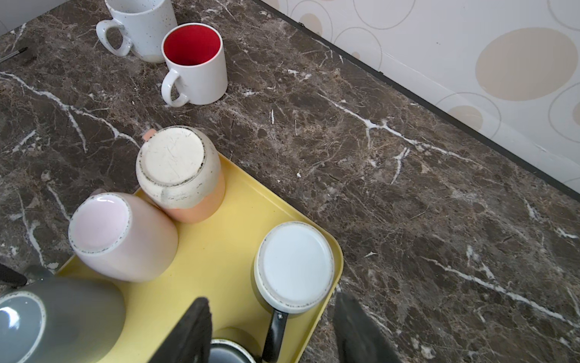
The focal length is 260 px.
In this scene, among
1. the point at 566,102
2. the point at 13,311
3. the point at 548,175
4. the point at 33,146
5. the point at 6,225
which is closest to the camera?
the point at 13,311

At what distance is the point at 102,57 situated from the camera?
1.356 ft

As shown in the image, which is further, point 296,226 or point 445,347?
point 445,347

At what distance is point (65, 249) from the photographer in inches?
11.88

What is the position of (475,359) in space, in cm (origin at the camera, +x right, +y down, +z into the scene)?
(20.9, 18.7, 31.8)

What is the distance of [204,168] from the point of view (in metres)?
0.260

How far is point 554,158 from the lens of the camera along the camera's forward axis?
43.2cm

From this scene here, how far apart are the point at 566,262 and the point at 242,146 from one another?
468 mm

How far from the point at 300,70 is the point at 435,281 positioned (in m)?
0.363

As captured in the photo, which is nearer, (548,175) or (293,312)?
(293,312)

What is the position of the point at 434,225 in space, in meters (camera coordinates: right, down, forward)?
(0.198, 0.056, 0.372)

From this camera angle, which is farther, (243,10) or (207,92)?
(243,10)

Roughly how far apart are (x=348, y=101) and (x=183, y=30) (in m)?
0.284

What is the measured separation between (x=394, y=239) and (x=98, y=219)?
0.341 meters

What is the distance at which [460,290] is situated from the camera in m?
0.344

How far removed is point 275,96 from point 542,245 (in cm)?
43.1

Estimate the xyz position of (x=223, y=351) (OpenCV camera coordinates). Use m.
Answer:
(-0.053, 0.123, 0.204)

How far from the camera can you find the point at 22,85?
37.5 cm

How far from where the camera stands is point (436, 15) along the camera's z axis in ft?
1.267

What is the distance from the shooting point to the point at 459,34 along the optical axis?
0.387 m

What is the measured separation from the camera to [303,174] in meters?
0.376

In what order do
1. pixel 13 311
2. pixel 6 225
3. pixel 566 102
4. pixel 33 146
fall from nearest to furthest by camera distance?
pixel 13 311
pixel 6 225
pixel 33 146
pixel 566 102

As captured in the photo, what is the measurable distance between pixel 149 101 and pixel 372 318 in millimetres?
430
